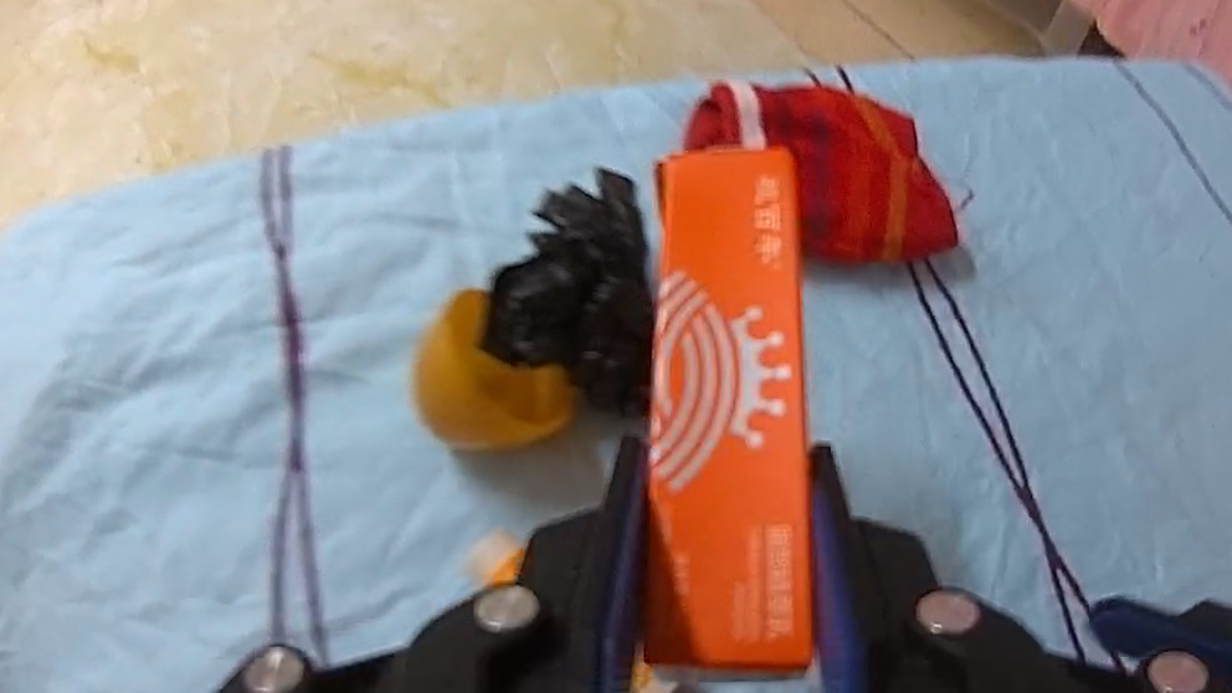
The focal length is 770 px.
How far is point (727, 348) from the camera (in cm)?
11.9
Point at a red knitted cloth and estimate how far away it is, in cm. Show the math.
Location: (836, 181)
Endpoints: (739, 83), (935, 255)
Size in pixels = sqrt((935 - 739)^2 + (255 - 83)^2) = 261 px
Actual size: about 8.4 cm
Distance from the camera = focal length * actual size / size in pixels = 770 * 8.4 / 261 = 24.8 cm
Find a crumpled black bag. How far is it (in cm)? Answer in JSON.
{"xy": [580, 286], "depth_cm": 18.4}
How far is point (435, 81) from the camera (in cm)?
127.2
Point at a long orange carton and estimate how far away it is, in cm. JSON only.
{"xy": [728, 374], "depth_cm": 11.6}
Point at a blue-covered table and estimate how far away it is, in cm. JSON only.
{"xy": [129, 400], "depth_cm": 17.9}
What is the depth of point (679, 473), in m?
0.109
